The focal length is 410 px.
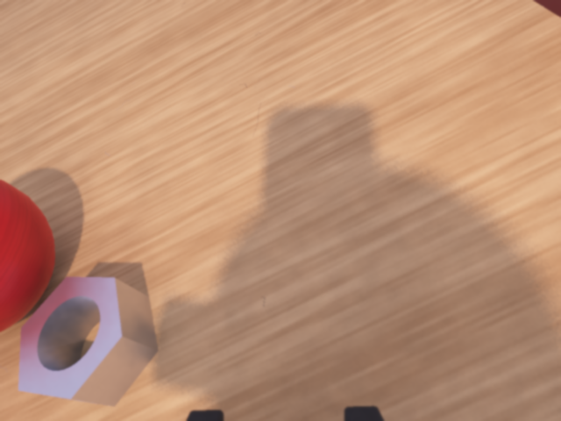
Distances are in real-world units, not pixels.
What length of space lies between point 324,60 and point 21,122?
199 millimetres

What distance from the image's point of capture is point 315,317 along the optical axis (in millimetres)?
130

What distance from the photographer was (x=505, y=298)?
0.378ft

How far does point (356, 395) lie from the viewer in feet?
0.38

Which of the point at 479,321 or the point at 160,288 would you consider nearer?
the point at 479,321

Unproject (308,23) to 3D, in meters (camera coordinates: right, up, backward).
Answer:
(0.014, 0.098, -0.213)

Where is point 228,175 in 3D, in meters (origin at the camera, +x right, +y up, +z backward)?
(-0.023, 0.015, -0.175)

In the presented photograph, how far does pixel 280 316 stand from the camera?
0.14 meters

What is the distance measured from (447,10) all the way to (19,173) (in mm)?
239

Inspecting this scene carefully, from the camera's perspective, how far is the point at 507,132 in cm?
14.2

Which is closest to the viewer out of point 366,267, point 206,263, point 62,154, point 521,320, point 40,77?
point 521,320

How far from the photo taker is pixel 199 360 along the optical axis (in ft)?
0.45

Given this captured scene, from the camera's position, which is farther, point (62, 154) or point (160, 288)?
point (62, 154)

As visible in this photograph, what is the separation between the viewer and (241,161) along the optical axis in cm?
17.7

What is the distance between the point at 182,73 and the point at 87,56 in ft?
0.31

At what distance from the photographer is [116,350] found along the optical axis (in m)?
0.13

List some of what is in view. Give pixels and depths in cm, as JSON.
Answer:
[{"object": "nut", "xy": [69, 332], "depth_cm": 14.9}]

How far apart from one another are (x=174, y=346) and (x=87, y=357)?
28 mm
